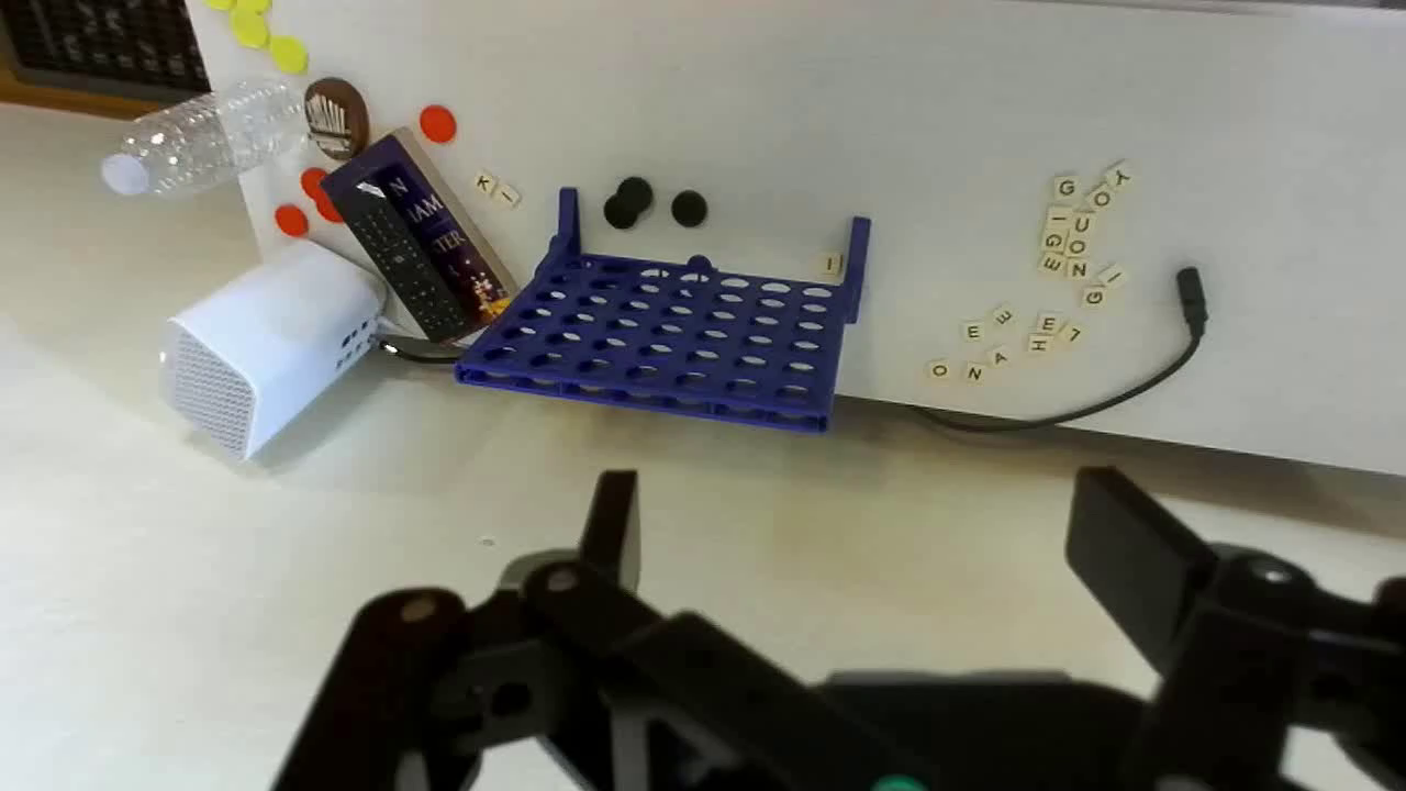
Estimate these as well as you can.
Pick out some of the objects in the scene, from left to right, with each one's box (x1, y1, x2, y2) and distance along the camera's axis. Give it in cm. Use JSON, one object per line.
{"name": "clear plastic bottle", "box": [101, 78, 308, 198], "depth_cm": 61.5}
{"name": "white projector", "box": [160, 241, 384, 459], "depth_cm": 67.1}
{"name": "white board", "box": [268, 0, 1406, 472], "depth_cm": 60.6}
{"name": "yellow round disc", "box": [269, 36, 309, 75], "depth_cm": 72.1}
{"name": "red round disc", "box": [275, 204, 309, 237], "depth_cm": 80.9}
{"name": "brown round coaster", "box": [304, 78, 370, 160], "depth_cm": 71.9}
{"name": "purple book", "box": [322, 127, 518, 332], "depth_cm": 73.3}
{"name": "black remote control", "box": [330, 182, 473, 343], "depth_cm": 74.7}
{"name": "red round disc", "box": [420, 104, 457, 144], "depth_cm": 72.9}
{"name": "blue plastic game grid", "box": [456, 188, 870, 433], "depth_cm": 60.8}
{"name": "black round disc", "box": [603, 194, 638, 230], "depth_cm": 73.1}
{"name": "black round disc", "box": [615, 176, 654, 214], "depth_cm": 71.9}
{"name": "black round disc", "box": [671, 190, 707, 227], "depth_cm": 72.4}
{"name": "black cable", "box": [911, 267, 1208, 433], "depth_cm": 66.8}

